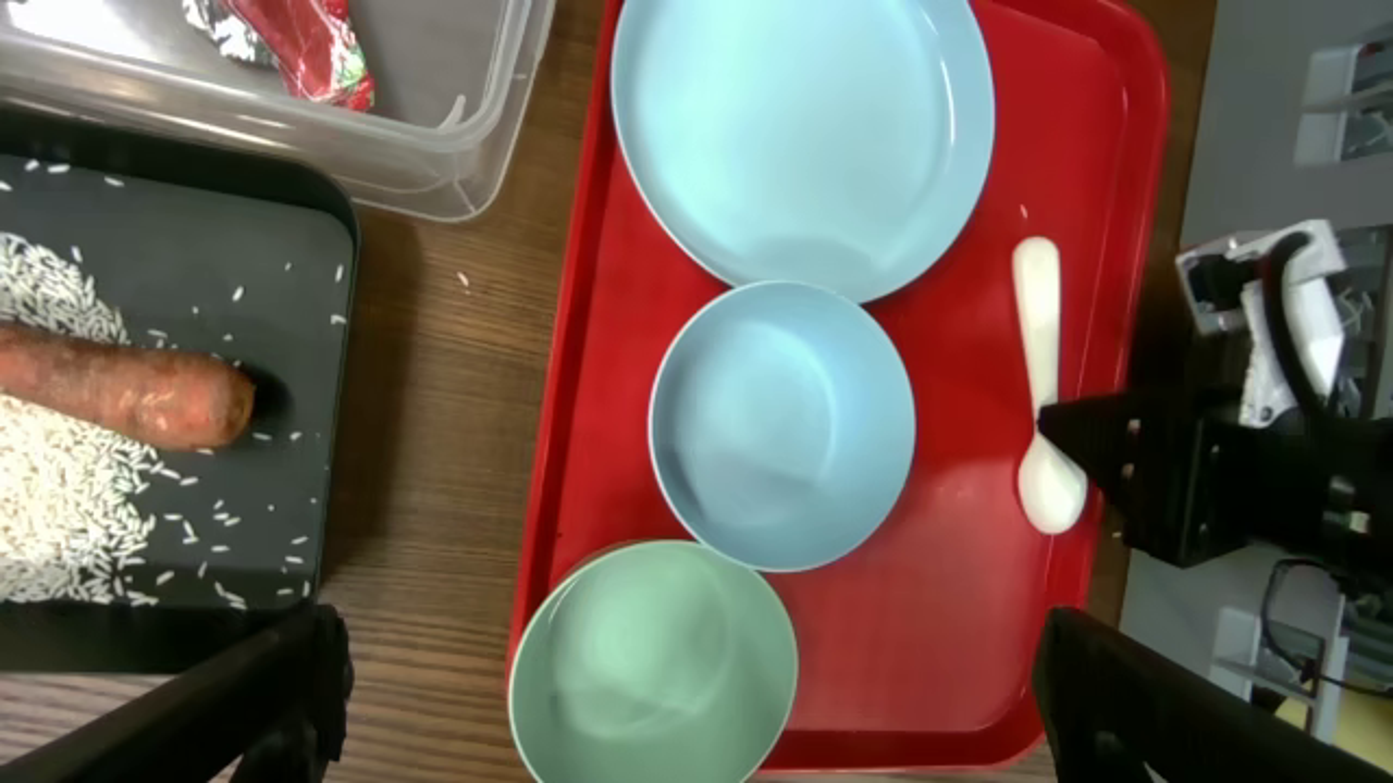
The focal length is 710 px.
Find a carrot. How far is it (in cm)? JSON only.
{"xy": [162, 394], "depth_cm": 23.9}
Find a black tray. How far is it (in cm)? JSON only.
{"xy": [214, 216], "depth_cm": 27.2}
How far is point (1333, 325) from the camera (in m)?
0.259
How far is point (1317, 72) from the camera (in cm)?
34.3
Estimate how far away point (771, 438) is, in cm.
32.7
